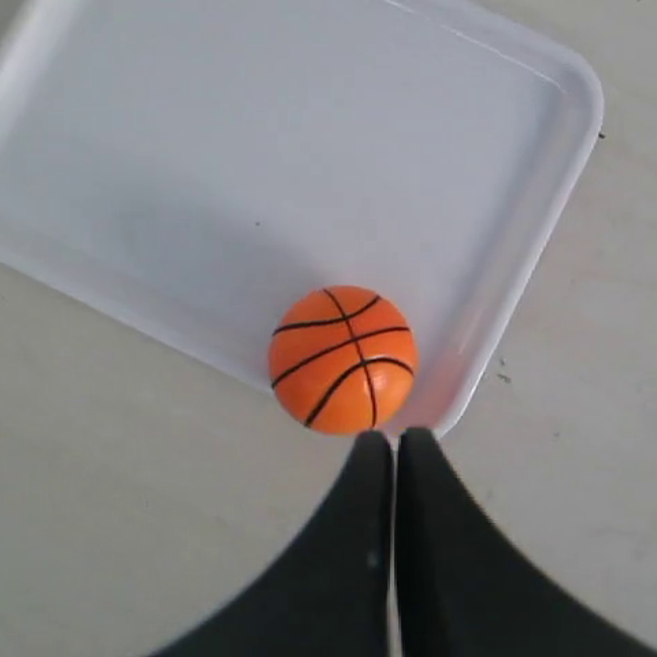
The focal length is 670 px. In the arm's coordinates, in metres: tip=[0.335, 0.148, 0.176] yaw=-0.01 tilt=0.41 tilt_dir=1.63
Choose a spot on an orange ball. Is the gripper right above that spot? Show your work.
Orange ball: pixel (341, 356)
Where the gripper would land: (397, 402)
Error right in the image ≈ -0.021 m
Error up in the image ≈ 0.018 m
Image right, in the arm's axes = (cos(yaw), sin(yaw)) = (cos(-0.01), sin(-0.01)) = (1.000, -0.010)
Image up, in the arm's axes = (-sin(yaw), cos(yaw)) = (0.010, 1.000)
Move = error right × image right + error up × image up = -0.021 × (1.000, -0.010) + 0.018 × (0.010, 1.000) = (-0.021, 0.018) m
Goal = tip + move = (0.335, 0.148) + (-0.021, 0.018) = (0.314, 0.166) m
Distance to move = √((-0.021)² + 0.018²) = 0.028 m
Lined up (within 0.02 m)? 0.028 ≥ 0.02, so no
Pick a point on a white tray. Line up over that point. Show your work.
White tray: pixel (236, 164)
Where the gripper would land: (397, 402)
Error right in the image ≈ -0.078 m
Error up in the image ≈ 0.104 m
Image right, in the arm's axes = (cos(yaw), sin(yaw)) = (cos(-0.01), sin(-0.01)) = (1.000, -0.010)
Image up, in the arm's axes = (-sin(yaw), cos(yaw)) = (0.010, 1.000)
Move = error right × image right + error up × image up = -0.078 × (1.000, -0.010) + 0.104 × (0.010, 1.000) = (-0.077, 0.105) m
Goal = tip + move = (0.335, 0.148) + (-0.077, 0.105) = (0.258, 0.253) m
Distance to move = √((-0.077)² + 0.105²) = 0.130 m
Already lined up (within 0.02 m)? 0.130 ≥ 0.02, so no
